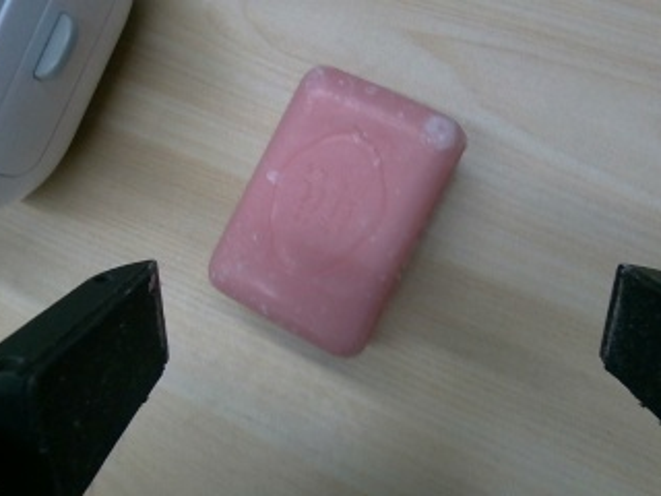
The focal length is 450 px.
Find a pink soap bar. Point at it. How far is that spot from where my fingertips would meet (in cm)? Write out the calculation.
Where the fingertips would meet: pixel (377, 282), depth ~ 11.2 cm
Pink soap bar: pixel (366, 149), depth ~ 13.0 cm
Ahead = object depth - fingertip depth = 13.0 - 11.2 = 1.8 cm
Right of the fingertips ~ -0.2 cm
Down from the fingertips ~ -3.7 cm
Distance = sqrt(ahead**2 + right**2 + down**2) = sqrt(1.8**2 + (-0.2)**2 + (-3.7)**2) = 4.1 cm
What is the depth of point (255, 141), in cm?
16.7
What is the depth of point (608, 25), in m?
0.150
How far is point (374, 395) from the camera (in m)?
0.154
